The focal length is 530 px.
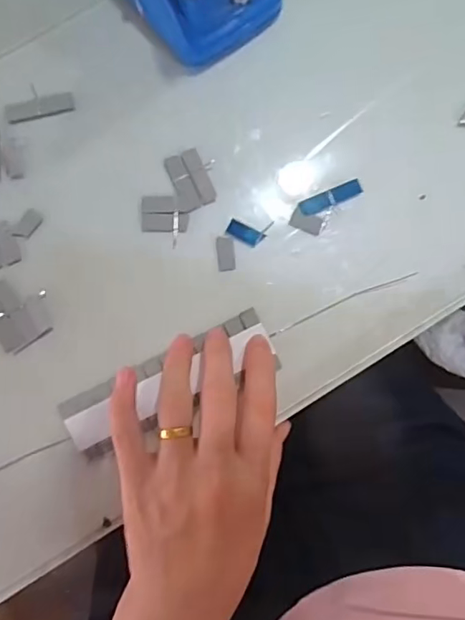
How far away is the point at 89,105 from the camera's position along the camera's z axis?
310mm

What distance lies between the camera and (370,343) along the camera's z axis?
314 mm

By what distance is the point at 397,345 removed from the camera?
317 mm

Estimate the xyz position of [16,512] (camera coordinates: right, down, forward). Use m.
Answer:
(-0.124, 0.117, 0.310)

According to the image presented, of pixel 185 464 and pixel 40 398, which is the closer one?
pixel 185 464

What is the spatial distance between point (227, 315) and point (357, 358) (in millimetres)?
82

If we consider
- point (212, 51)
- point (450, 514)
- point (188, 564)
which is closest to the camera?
point (188, 564)

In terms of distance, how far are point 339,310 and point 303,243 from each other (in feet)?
0.147

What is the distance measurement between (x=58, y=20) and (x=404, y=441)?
406 mm

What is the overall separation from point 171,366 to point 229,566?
104mm

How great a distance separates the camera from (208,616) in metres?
0.264

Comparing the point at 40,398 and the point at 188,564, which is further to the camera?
the point at 40,398

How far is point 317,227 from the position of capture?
0.310 m

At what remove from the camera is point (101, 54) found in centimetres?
31.1

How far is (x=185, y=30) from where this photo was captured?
0.285 meters

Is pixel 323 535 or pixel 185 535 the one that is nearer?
pixel 185 535

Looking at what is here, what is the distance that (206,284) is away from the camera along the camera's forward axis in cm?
31.0

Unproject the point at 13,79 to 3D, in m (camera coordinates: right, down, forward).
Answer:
(-0.126, -0.133, 0.305)

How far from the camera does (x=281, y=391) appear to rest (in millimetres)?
314

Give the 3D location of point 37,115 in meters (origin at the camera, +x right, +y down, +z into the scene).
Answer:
(-0.113, -0.113, 0.308)

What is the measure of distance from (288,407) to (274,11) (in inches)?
9.08

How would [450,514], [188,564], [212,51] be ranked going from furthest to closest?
[450,514] > [212,51] > [188,564]

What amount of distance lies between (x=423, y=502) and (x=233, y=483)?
0.247 meters
